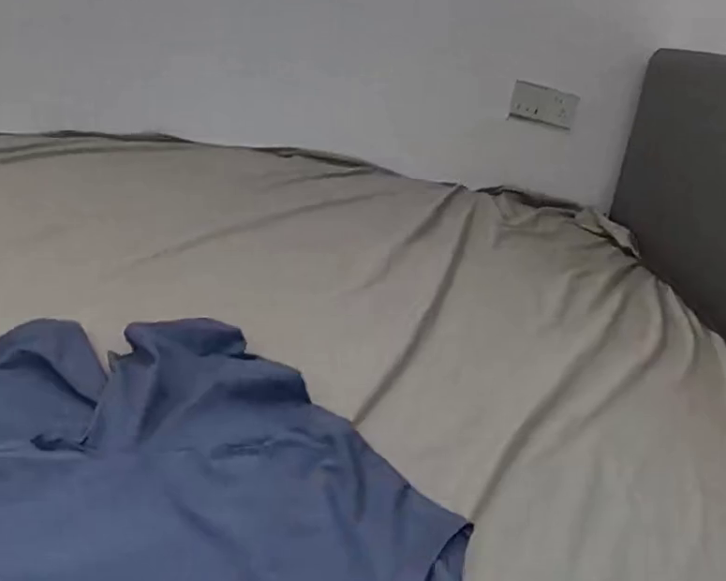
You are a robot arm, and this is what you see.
extra camera distance point column 501, row 223 compared to point column 598, row 521 - 73 cm.
extra camera distance point column 271, row 99 compared to point column 221, row 228 - 48 cm.
extra camera distance point column 185, row 79 compared to point column 65, row 370 - 82 cm.
measured depth of point column 7, row 123 - 126 cm.
measured distance point column 7, row 123 to point column 221, row 228 - 98 cm.
